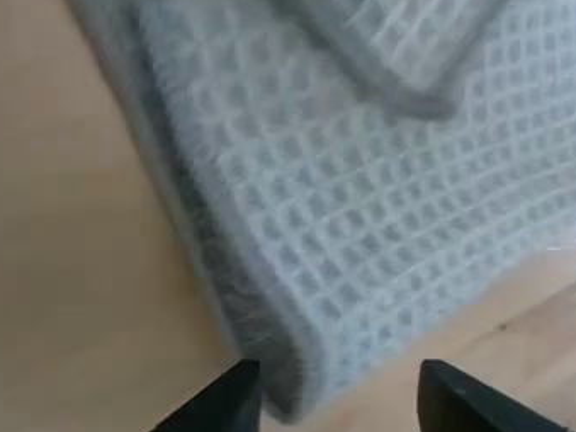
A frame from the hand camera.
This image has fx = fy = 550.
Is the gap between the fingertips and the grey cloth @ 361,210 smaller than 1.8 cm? No.
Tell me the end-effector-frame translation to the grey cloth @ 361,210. Right 0.9 cm, then up 2.8 cm, then forward 3.3 cm.
